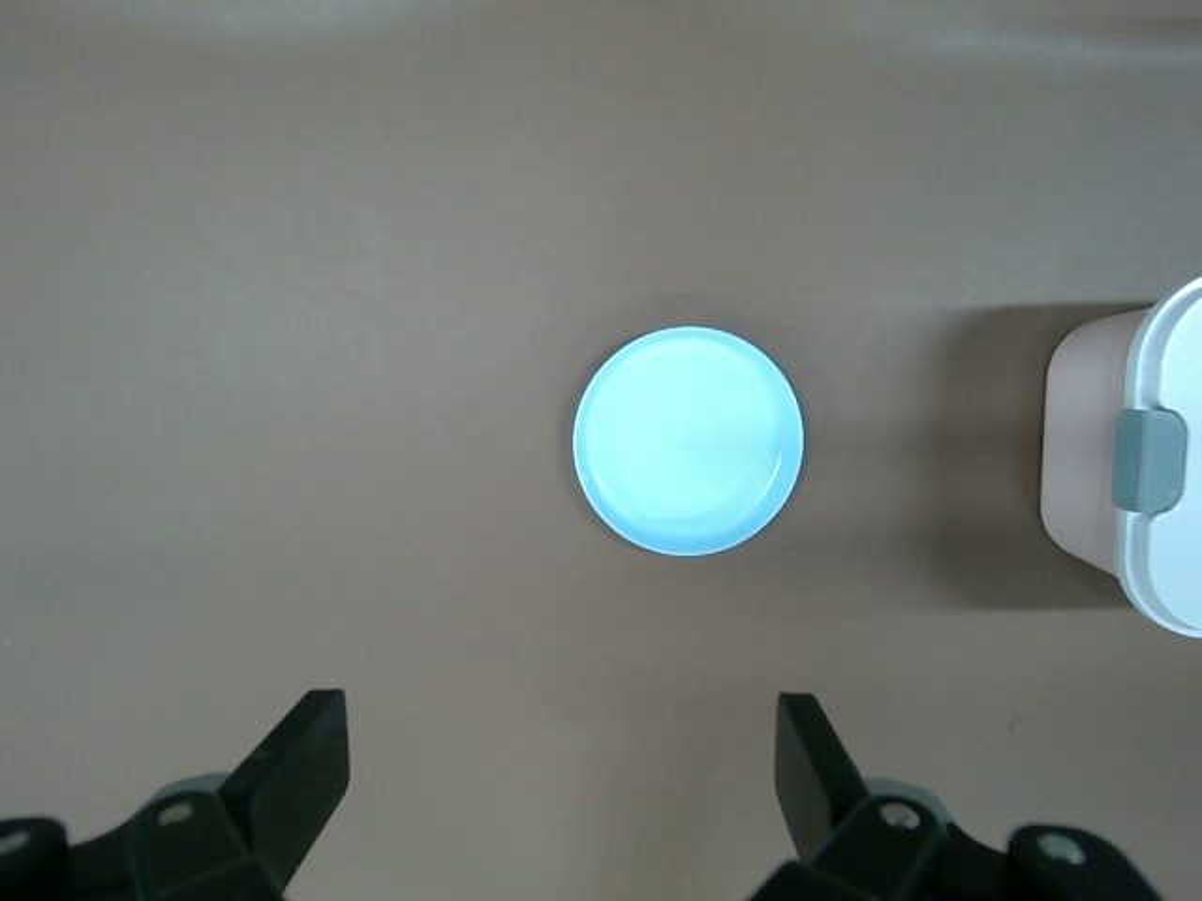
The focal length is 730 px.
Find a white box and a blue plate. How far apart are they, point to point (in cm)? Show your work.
White box: at (1169, 545), depth ≈ 45.7 cm
Blue plate: at (688, 442), depth ≈ 60.1 cm
Offset across the image ≈ 29.8 cm
Depth offset = 60.1 − 45.7 = 14.4 cm
Straight-line distance = √(offset across the image² + depth offset²) = √(29.8² + 14.4²) = 33.1 cm
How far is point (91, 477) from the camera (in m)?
0.614
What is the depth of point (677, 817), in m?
0.646
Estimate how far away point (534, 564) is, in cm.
62.0
